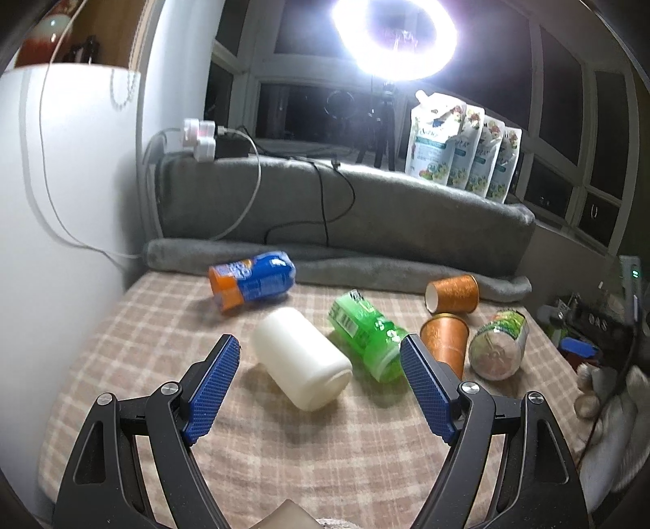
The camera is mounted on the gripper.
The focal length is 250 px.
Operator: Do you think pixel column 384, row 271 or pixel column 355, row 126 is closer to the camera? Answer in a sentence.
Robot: Of the two, pixel column 384, row 271 and pixel column 355, row 126, the one nearest the camera is pixel column 384, row 271.
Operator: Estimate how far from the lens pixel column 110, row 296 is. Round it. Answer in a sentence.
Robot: Looking through the camera, pixel column 110, row 296 is about 0.34 meters away.
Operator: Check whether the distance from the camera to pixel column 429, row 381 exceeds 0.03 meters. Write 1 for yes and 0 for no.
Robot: 1
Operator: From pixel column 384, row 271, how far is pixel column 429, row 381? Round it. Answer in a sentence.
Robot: A string stretched from pixel column 384, row 271 to pixel column 429, row 381 would measure 0.37 meters.
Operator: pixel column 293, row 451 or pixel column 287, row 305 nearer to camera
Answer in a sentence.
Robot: Checking pixel column 293, row 451 against pixel column 287, row 305, the one with less depth is pixel column 293, row 451.
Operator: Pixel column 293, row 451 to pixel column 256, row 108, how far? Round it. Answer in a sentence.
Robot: Pixel column 293, row 451 and pixel column 256, row 108 are 1.22 meters apart.
